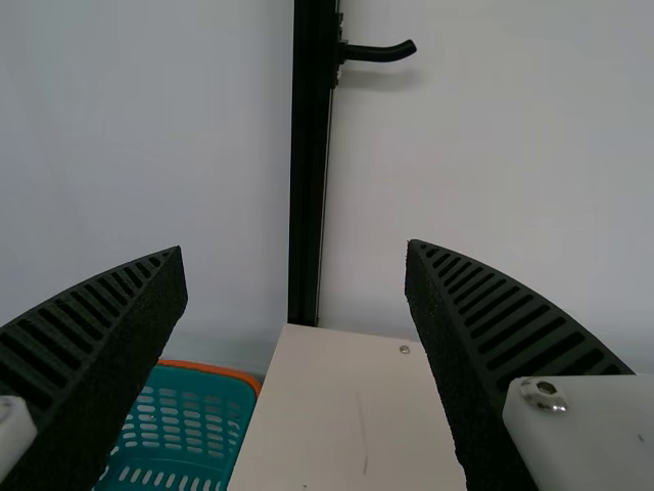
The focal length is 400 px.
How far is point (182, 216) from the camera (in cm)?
55.0
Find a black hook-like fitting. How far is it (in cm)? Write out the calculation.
Position in the image: (378, 51)
Opposite edges: (339, 53), (416, 50)
Size in pixels = √((416 - 339)² + (53 - 50)²) = 77 px
Real size ≈ 7.8 cm
Distance from the camera = focal length × real size / size in pixels = 400 × 7.8 / 77 = 40.5 cm
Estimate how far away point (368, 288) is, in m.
0.585
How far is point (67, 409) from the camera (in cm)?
7.1
